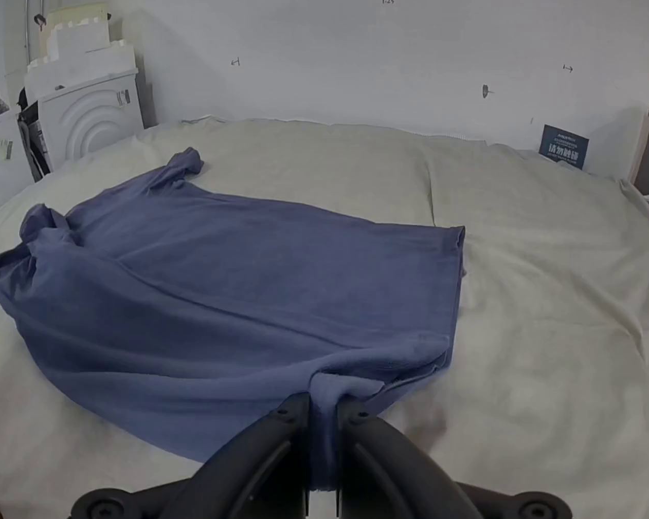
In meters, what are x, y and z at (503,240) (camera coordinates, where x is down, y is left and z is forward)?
(-0.024, -0.217, 0.312)

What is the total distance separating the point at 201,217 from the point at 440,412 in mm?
353

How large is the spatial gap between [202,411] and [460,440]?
167mm

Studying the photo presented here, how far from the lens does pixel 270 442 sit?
70 mm

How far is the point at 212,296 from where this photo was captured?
252mm

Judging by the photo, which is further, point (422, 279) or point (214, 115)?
point (214, 115)

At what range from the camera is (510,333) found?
0.685 ft

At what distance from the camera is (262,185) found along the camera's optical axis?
1.486 ft

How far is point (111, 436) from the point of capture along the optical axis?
0.503 feet

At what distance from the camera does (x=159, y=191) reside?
0.432 metres

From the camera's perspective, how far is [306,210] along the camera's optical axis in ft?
1.217

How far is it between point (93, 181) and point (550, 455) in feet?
3.034

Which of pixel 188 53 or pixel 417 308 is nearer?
pixel 417 308

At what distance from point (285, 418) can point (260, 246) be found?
0.244 metres

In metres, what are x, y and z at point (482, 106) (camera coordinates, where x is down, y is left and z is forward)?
(-0.506, -0.514, 0.786)

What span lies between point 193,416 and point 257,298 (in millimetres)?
115

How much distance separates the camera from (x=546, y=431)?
13.8 centimetres

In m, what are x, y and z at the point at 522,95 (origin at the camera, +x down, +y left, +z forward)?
(-0.534, -0.632, 0.704)

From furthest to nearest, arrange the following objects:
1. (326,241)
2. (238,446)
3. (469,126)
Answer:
(469,126) → (326,241) → (238,446)

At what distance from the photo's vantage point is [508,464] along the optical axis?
0.127m

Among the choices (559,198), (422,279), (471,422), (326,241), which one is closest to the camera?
(471,422)

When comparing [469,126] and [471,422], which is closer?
[471,422]

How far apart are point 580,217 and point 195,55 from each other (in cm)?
153.1
